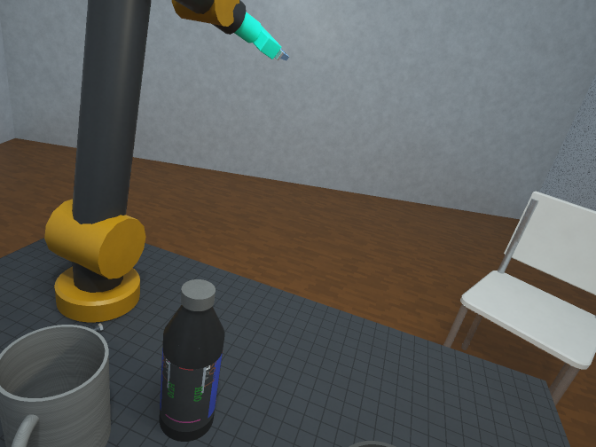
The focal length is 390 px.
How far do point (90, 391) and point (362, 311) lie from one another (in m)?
1.932

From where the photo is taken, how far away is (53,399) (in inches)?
11.66

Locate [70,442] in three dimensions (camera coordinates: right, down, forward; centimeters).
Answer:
(-19.3, 18.5, 32.4)

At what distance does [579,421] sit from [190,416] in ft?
6.549

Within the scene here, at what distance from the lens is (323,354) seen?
0.545 metres

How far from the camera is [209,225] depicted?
271.2 cm

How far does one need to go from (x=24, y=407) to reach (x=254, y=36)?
0.722 meters

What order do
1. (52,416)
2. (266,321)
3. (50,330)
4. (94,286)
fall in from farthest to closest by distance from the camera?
(266,321)
(94,286)
(50,330)
(52,416)

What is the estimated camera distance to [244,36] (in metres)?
0.778

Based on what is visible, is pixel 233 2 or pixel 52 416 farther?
pixel 233 2

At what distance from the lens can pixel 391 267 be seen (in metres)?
2.663

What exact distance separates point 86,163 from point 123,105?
0.267 ft

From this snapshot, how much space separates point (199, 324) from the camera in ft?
1.132

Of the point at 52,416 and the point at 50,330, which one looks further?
the point at 50,330

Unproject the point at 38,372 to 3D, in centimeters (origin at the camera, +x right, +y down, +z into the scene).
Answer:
(-25.1, 14.4, 36.8)

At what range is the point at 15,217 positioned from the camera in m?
2.331

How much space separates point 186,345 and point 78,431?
0.114m

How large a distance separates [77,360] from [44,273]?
265mm

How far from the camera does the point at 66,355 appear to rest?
0.378 m

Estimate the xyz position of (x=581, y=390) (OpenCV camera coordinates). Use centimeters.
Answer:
(132.8, 78.5, 192.5)

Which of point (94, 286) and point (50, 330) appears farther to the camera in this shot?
point (94, 286)

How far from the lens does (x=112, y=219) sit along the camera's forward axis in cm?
48.1

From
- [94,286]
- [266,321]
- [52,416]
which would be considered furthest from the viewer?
[266,321]
